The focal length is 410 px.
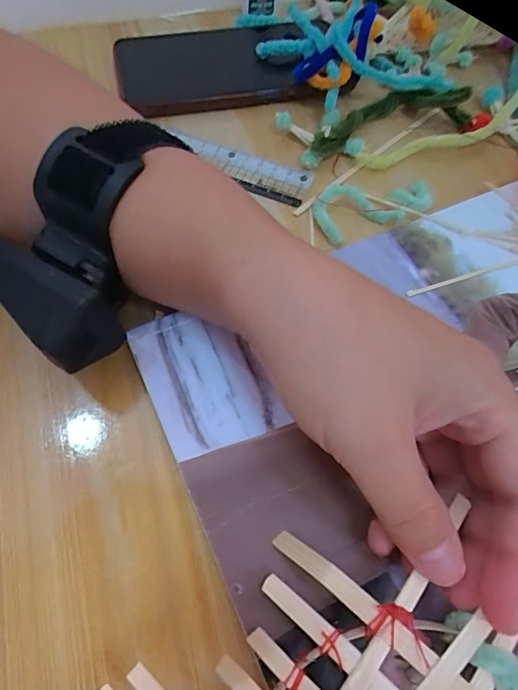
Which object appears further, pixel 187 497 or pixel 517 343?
pixel 517 343

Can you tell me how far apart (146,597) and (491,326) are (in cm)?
20.2

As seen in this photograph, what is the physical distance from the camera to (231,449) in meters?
0.177

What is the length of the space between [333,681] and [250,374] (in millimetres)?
116

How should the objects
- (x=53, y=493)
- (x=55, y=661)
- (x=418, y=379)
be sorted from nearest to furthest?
(x=418, y=379) → (x=55, y=661) → (x=53, y=493)

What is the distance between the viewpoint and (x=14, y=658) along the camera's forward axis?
0.486ft

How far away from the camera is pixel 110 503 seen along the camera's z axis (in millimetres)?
171

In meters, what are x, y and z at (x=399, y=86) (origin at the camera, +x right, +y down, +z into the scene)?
(0.097, -0.179, 0.285)

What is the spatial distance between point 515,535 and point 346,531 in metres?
0.061

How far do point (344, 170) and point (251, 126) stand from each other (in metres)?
0.079

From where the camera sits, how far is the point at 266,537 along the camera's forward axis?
0.165m

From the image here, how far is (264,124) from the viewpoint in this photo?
0.292m

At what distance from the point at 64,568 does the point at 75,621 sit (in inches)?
0.75

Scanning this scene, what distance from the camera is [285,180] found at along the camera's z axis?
0.259 metres

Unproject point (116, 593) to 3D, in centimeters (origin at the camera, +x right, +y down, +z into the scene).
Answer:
(-5.5, 9.6, 15.8)

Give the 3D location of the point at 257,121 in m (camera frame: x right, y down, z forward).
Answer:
(-0.001, -0.159, 0.293)

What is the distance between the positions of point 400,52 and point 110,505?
1.189 feet

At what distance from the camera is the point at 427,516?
131mm

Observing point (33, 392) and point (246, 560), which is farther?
point (33, 392)

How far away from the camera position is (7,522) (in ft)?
0.549

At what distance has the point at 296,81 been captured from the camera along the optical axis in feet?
0.943

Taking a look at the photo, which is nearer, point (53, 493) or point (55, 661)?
point (55, 661)

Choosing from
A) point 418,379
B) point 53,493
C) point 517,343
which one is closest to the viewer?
point 418,379
